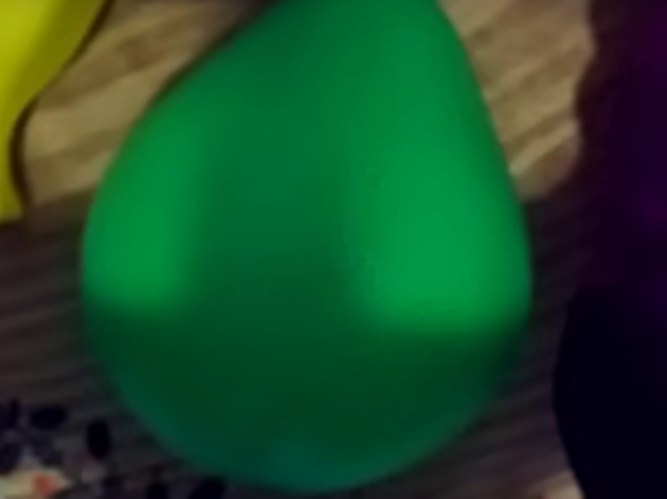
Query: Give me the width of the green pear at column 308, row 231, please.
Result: Approximately 0.060 m
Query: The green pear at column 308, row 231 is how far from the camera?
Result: Approximately 0.113 m
